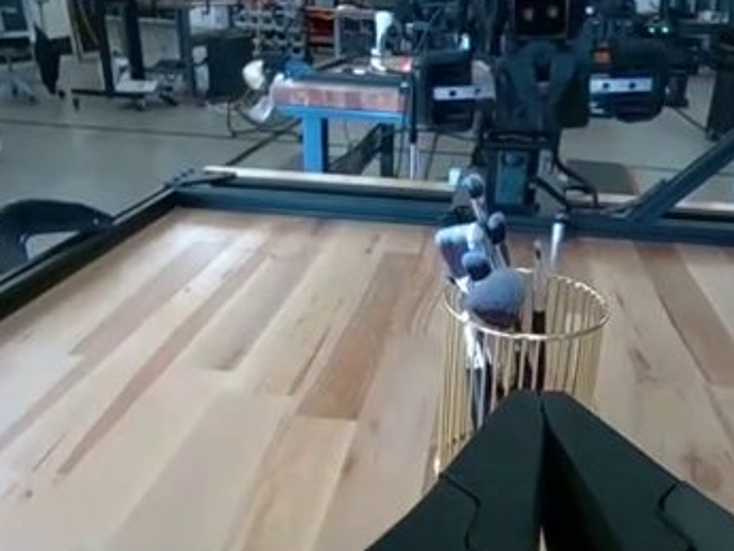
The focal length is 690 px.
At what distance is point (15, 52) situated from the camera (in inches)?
189.03

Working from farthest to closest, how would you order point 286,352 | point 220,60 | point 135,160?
point 220,60
point 135,160
point 286,352

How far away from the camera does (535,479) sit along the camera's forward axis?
71 millimetres

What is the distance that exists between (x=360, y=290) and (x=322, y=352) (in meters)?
0.109

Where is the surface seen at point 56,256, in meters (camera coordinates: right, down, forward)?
(-0.250, -0.014, 0.616)

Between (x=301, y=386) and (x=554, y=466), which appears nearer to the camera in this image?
(x=554, y=466)

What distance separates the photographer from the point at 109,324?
535 millimetres

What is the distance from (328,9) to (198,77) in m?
1.155

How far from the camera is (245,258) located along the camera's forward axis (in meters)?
0.659

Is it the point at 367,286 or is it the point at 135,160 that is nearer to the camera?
the point at 367,286

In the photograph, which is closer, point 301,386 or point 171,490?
point 171,490

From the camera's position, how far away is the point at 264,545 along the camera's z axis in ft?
1.047

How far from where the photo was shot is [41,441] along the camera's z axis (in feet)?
1.314

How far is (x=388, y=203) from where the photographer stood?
30.33 inches

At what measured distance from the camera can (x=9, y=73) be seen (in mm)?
4795

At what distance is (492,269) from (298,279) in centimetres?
32.1

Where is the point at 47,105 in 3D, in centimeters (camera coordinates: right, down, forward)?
(-207.6, -112.1, 503.4)

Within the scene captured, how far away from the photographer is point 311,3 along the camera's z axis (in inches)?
166.60

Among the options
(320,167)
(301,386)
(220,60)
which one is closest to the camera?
(301,386)

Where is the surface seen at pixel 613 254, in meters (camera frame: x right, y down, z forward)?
(0.252, -0.022, 0.676)

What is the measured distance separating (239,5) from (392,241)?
4.112 m

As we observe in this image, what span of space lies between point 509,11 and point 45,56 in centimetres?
483.7

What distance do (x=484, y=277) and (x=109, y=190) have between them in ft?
11.820
